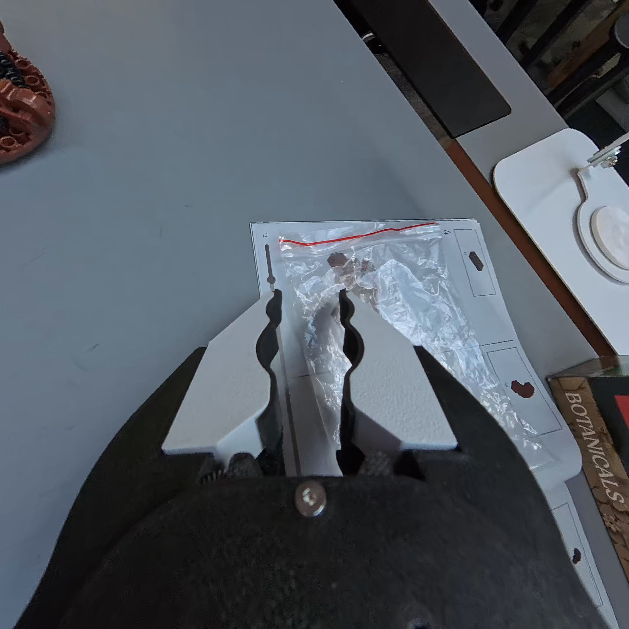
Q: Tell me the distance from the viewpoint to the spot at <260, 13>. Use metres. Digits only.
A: 0.212
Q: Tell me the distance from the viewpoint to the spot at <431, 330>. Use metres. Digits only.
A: 0.176
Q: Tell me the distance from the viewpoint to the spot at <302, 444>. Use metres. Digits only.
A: 0.139
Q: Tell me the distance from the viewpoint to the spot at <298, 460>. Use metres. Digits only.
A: 0.137
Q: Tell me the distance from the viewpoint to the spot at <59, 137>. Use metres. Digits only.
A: 0.148
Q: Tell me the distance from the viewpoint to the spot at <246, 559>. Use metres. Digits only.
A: 0.043
